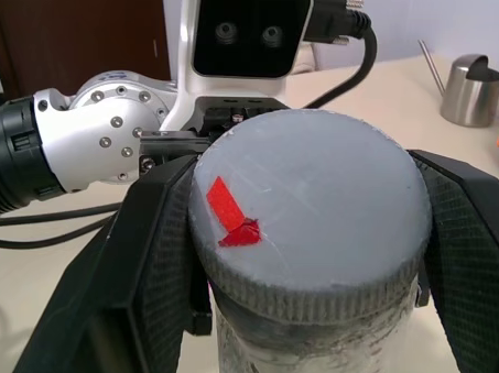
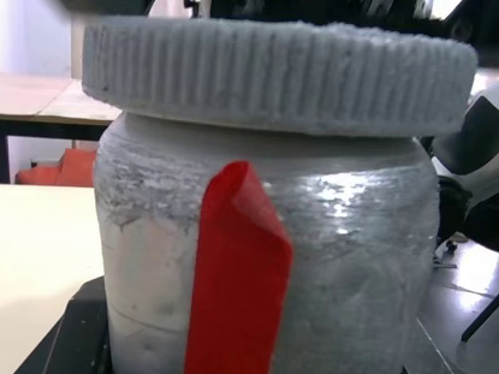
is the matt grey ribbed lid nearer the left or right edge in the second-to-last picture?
Right.
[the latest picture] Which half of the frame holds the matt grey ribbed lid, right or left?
Left.
